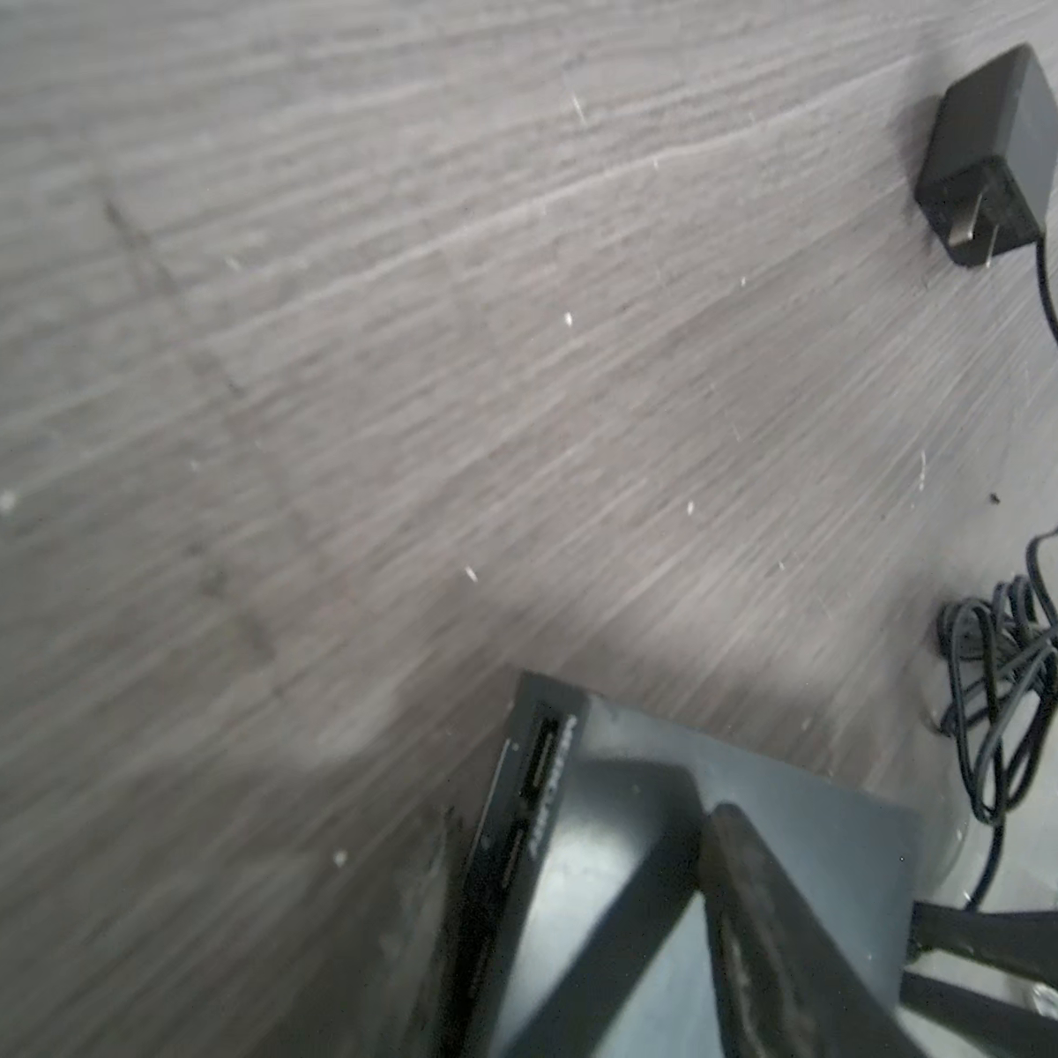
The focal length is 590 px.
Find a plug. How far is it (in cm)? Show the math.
Location: (985, 182)
Opposite edges: (929, 144), (1054, 165)
Apparent size = √((1054 - 929)² + (165 - 144)²) = 127 px
Real size ≈ 4.0 cm
Depth = focal length × real size / apparent size = 590 × 4.0 / 127 = 18.6 cm
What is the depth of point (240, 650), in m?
0.08
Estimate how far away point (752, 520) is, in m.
0.14
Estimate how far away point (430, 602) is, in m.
0.10
